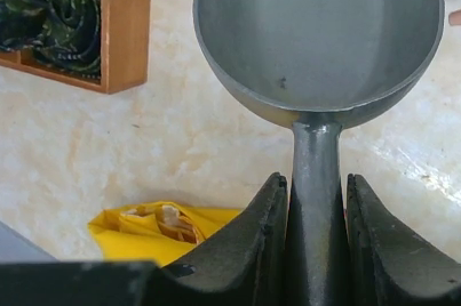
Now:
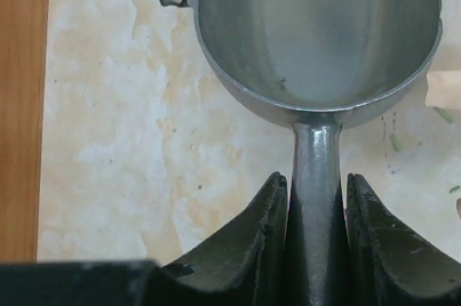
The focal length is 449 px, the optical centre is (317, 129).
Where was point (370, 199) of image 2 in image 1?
on the gripper
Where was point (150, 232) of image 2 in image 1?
hidden
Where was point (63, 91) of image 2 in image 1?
out of view
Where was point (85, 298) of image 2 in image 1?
on the gripper
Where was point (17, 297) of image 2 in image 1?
on the gripper
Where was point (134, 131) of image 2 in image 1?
out of view
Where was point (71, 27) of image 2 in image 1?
out of view
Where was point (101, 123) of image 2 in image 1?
out of view
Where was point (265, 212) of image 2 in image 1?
on the gripper
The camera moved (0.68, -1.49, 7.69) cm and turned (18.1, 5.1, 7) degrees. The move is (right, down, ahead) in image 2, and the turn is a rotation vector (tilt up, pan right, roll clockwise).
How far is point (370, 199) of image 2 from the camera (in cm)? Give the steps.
Match in image 1: it moves with the camera, so can't triangulate
Depth by eye ≈ 12.3 cm
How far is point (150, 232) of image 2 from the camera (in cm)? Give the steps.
Match in image 1: hidden, so can't triangulate
Depth by eye ≈ 27.6 cm
